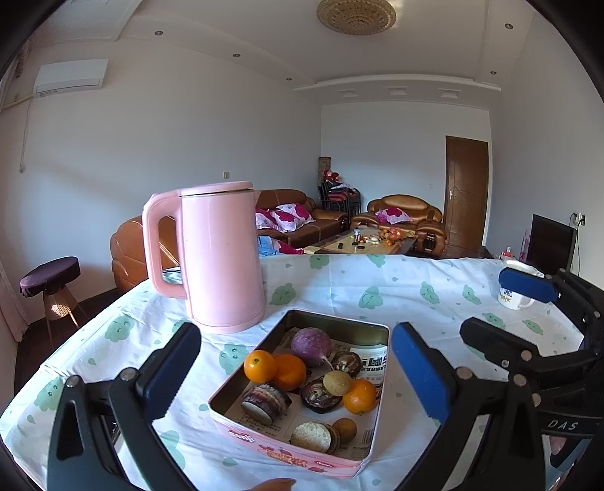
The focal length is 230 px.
Q: Depth of the tall pink electric kettle at column 215, row 256 from the viewer?
A: About 31 cm
Q: Say how much deeper the point at column 131, row 100 sits than the round purple fruit at column 312, row 346.
A: About 121 cm
Q: Guess how far the pale cut round at column 312, row 436 is from the lens.
A: About 14 cm
Q: Of the point at column 369, row 98 and the point at column 132, row 200, which one is farther from the camera?
A: The point at column 369, row 98
Q: What's the z-distance of the shallow rectangular pink tin at column 287, row 451 from the camera?
A: About 14 cm
Q: Is the point at column 201, row 78 located more distant from the camera compared to the point at column 264, row 147?
A: No
